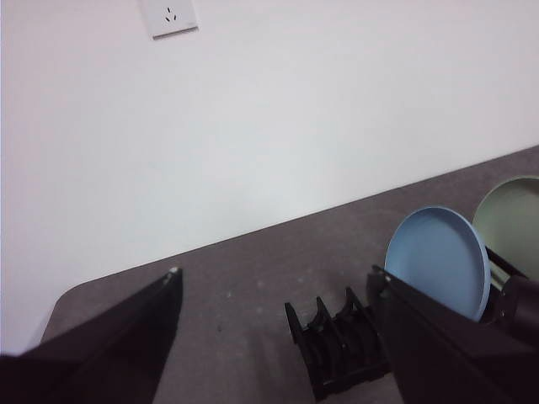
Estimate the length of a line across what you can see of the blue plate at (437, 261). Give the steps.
Real size ≈ 16.6 cm
Edges: (397, 228), (491, 282)
Apparent size = √((491 - 397)² + (282 - 228)²) = 108 px
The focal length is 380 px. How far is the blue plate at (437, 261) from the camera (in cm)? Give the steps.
Depth = focal length × real size / apparent size = 380 × 16.6 / 108 = 58.4 cm
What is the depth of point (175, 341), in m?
0.675
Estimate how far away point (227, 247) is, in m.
0.899
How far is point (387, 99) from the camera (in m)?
0.889
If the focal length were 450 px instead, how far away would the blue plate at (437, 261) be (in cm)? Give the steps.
Depth = focal length × real size / apparent size = 450 × 16.6 / 108 = 69.2 cm
